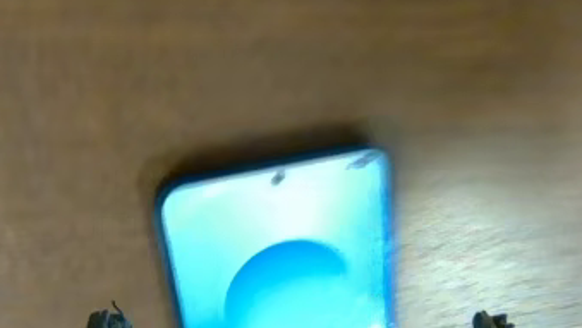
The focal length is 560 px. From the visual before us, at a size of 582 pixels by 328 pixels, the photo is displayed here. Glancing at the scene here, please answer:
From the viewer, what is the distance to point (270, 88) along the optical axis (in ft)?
0.517

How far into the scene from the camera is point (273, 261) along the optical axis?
0.170 metres

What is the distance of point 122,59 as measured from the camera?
0.143m

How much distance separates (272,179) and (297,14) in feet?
0.152

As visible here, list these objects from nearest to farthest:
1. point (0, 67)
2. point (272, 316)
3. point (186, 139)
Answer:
1. point (0, 67)
2. point (186, 139)
3. point (272, 316)

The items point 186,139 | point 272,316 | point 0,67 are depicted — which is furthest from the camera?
point 272,316

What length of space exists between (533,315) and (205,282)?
0.143 metres

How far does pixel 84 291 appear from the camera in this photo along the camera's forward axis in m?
0.166

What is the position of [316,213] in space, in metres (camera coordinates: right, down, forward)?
(0.008, 0.015, 0.167)

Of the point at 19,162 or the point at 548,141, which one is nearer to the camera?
the point at 19,162

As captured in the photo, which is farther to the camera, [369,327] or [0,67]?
[369,327]

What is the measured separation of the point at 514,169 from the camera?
19.5 centimetres

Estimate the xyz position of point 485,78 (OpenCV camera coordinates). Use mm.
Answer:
(63, -28, 176)

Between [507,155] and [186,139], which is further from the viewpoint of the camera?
[507,155]

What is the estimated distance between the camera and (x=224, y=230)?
0.162 metres

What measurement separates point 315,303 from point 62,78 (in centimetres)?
10.1

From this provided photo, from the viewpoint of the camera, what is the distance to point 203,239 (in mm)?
161

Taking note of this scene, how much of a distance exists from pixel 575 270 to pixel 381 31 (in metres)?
0.139

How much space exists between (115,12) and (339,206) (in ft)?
0.269

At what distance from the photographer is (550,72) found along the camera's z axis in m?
0.183

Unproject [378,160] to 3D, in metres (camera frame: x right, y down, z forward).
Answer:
(0.026, -0.001, 0.167)

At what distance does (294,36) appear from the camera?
6.04 inches

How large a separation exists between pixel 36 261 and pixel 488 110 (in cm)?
14.5
